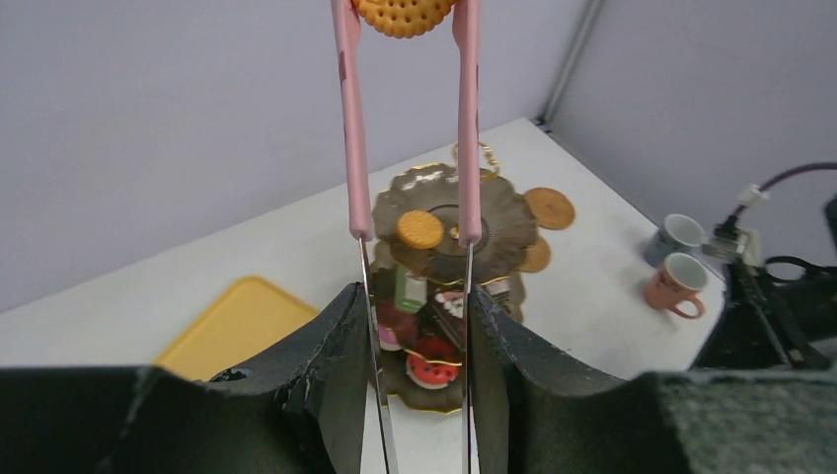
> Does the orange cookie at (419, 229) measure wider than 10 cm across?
Nope.
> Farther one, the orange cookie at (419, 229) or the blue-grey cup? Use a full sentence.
Of the orange cookie at (419, 229) and the blue-grey cup, the one sitting further away is the blue-grey cup.
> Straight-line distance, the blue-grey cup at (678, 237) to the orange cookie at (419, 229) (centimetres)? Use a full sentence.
The direct distance between the blue-grey cup at (678, 237) and the orange cookie at (419, 229) works out to 50.5 cm.
